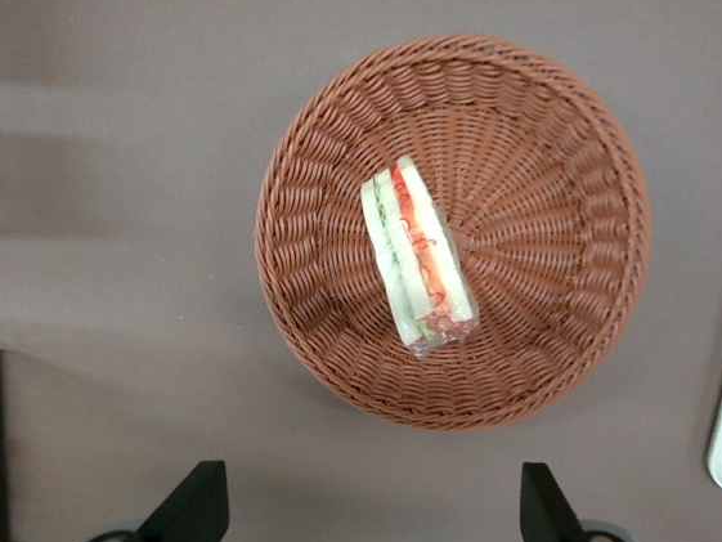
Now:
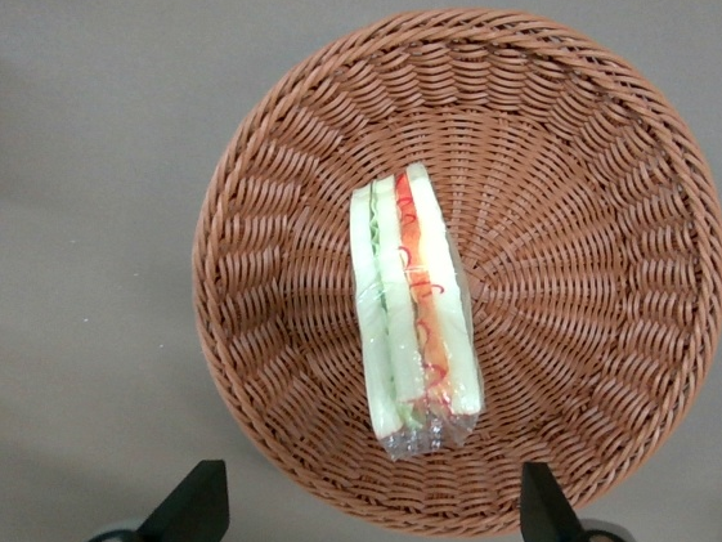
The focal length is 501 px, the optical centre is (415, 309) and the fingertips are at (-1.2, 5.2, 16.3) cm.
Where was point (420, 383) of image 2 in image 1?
[428, 305]
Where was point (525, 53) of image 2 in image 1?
[467, 62]
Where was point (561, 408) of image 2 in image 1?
[548, 322]
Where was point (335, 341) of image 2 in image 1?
[367, 300]
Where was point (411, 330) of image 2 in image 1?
[417, 273]
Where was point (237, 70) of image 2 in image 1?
[260, 110]
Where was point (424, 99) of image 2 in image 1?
[401, 107]
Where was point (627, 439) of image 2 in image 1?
[595, 334]
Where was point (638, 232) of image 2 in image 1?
[580, 176]
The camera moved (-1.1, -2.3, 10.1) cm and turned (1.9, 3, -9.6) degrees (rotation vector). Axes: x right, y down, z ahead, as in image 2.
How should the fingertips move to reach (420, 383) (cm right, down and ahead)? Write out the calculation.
Same point in image 1: (428, 305)
Lens distortion: small
Corrected for the turn = (428, 305) rotated by (-1.9, -3, 9.6) degrees = (401, 322)
Disparity in y = 322 - 383 = -61 px
Pixels from centre = 322 - 309 = 13 px
Depth = (focal length * move down - pixels from centre * move ahead) / disparity = (501 * (-2.3) - 13 * 10.1) / (-61) = (-1152.3 - 131.3) / (-61) = -1283.6 / (-61) = 21.0 cm
Right of the camera = (x - centre x) * depth / focal length = (420 - 415) * 21.0 / 501 = 0.2 cm
Down from the camera = (y - centre y) * depth / focal length = (383 - 309) * 21.0 / 501 = 3.1 cm
Offset = (right, down, depth) - fingertips = (0.2, 3.1, 21.0) - (-1.2, 5.2, 16.3) = (1.4, -2.1, 4.7) cm
Is that point where the fingertips would close? no
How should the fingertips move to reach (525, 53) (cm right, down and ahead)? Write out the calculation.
Same point in image 1: (467, 62)
Lens distortion: small
Corrected for the turn = (467, 62) rotated by (-1.9, -3, 9.6) degrees = (478, 93)
Disparity in x = 478 - 525 = -47 px
Pixels from centre = 478 - 415 = 63 px
Depth = (focal length * move right - pixels from centre * move ahead) / disparity = (501 * (-1.1) - 63 * 10.1) / (-47) = (-551.1 - 636.3) / (-47) = -1187.4 / (-47) = 25.3 cm
Right of the camera = (x - centre x) * depth / focal length = (525 - 415) * 25.3 / 501 = 5.6 cm
Down from the camera = (y - centre y) * depth / focal length = (53 - 309) * 25.3 / 501 = -12.9 cm
Offset = (right, down, depth) - fingertips = (5.6, -12.9, 25.3) - (-1.2, 5.2, 16.3) = (6.8, -18.1, 9.0) cm
Is that point where the fingertips would close? no
